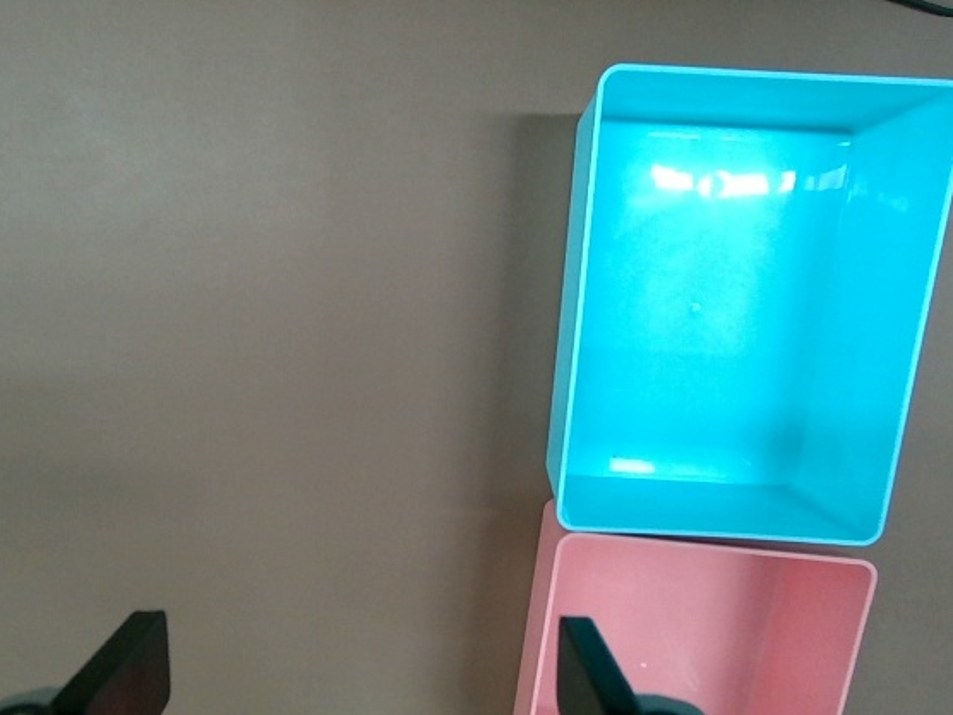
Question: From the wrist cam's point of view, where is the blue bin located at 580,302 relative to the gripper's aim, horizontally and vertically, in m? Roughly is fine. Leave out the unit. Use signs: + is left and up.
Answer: -0.13, 0.08

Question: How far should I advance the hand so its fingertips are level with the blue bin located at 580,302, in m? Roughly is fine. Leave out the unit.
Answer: 0.31

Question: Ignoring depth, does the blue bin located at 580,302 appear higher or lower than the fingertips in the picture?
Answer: higher

